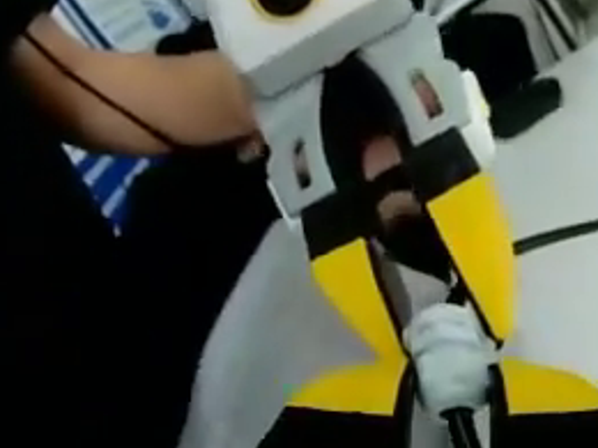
**Question:** Tell me the distance between the camera and pixel column 254, row 391. Roughly is fine.
**Answer:** 0.33m, roughly.

**Question:** What distance separates pixel column 313, row 336 from the camera? Roughly is fine.
**Answer:** Its depth is about 0.36m.

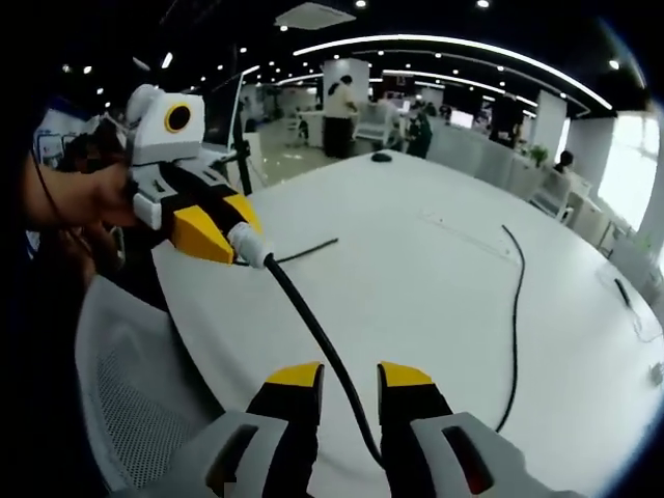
**Question:** Tell me the distance between the camera and pixel column 410, row 76. Roughly is fine.
**Answer:** 2.35m, roughly.

**Question:** What distance separates pixel column 508, row 148 from the camera? Roughly is fine.
**Answer:** Its depth is about 0.75m.

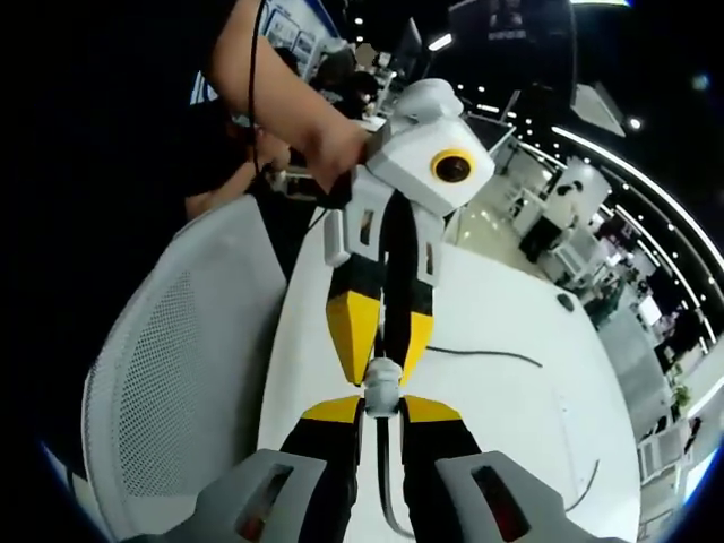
**Question:** Tell me the distance between the camera and pixel column 444, row 399. Roughly is fine.
**Answer:** 0.32m, roughly.

**Question:** What distance separates pixel column 485, row 96 from the camera? Roughly is fine.
**Answer:** Its depth is about 3.58m.

